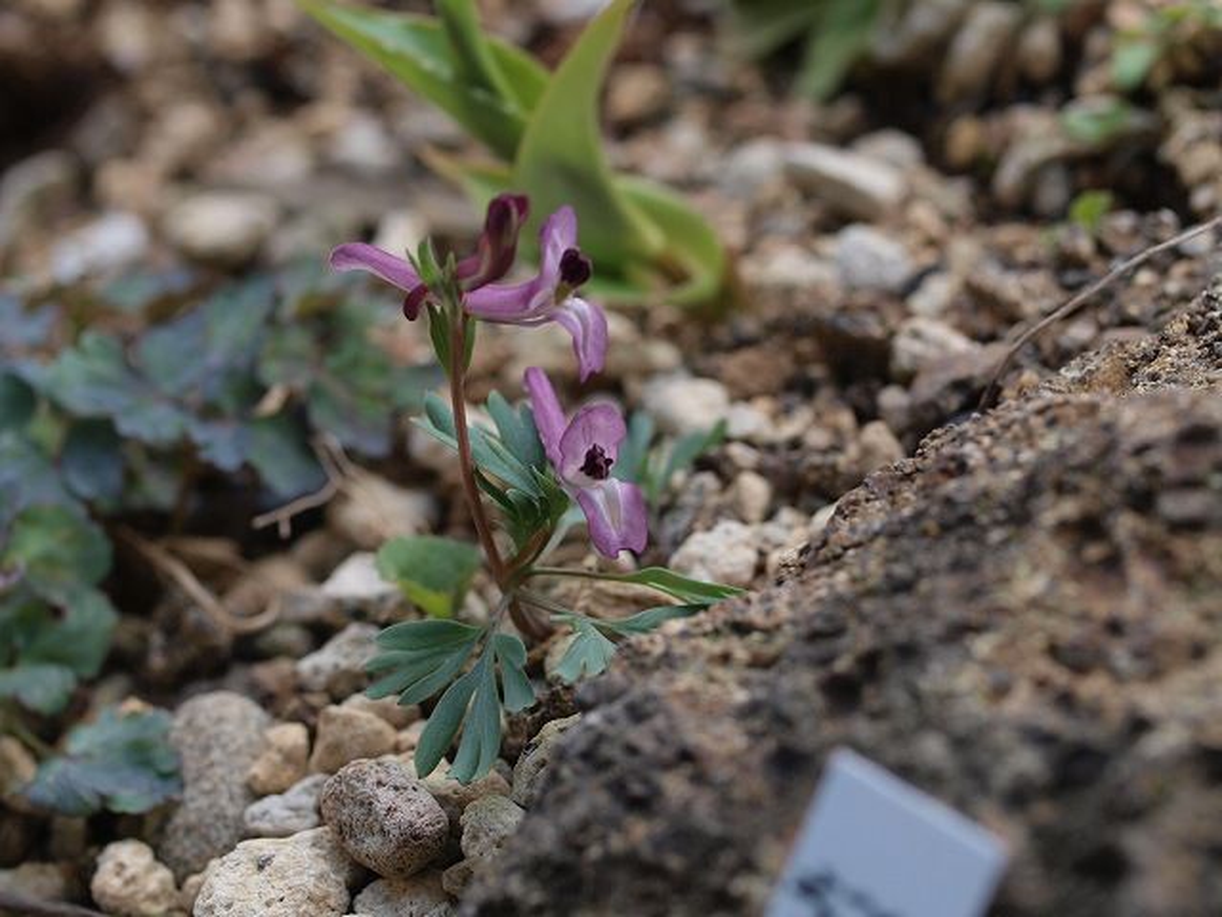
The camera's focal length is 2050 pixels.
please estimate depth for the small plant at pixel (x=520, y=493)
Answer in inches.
Close to 11.0 in.
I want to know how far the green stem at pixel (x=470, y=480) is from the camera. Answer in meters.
Roughly 0.277 m.
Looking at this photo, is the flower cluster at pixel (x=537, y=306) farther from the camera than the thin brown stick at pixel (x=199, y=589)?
no
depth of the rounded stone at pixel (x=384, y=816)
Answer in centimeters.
Roughly 26.9 cm.
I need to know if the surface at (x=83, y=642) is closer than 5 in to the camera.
no
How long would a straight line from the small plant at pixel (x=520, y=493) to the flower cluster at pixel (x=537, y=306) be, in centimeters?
2.6 cm
